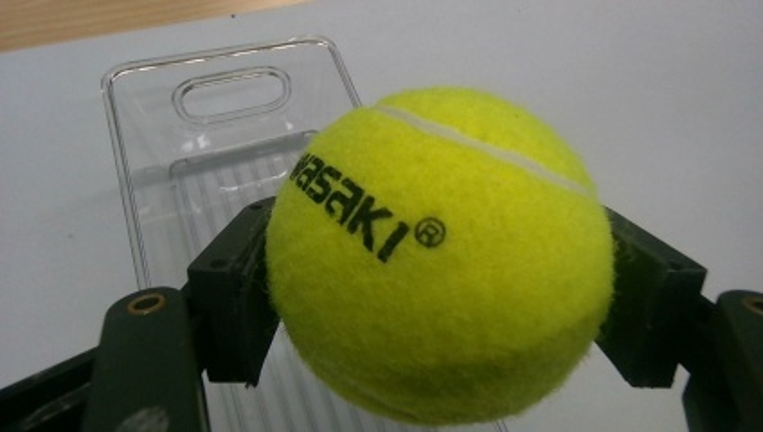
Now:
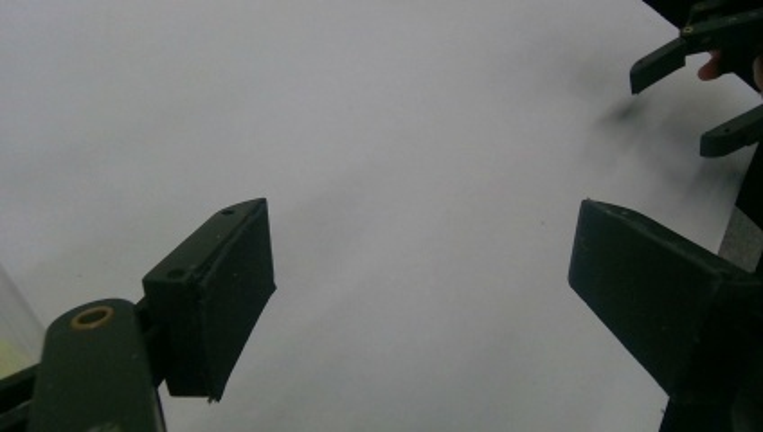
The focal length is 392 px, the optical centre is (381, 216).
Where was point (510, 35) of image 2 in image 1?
out of view
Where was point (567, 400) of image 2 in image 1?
out of view
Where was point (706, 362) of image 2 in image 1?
on the gripper
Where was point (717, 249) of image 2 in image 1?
out of view
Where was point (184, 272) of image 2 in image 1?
on the gripper
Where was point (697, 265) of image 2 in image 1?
on the gripper
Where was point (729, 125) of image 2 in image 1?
out of view
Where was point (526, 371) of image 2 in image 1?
out of view
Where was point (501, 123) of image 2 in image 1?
out of view
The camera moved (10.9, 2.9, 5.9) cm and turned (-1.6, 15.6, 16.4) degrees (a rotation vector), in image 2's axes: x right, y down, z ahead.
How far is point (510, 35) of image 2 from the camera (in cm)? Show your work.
Match in image 1: out of view, so can't triangulate
Depth by eye ≈ 32.8 cm
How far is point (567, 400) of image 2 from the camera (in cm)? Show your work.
Match in image 1: out of view, so can't triangulate
Depth by eye ≈ 20.2 cm
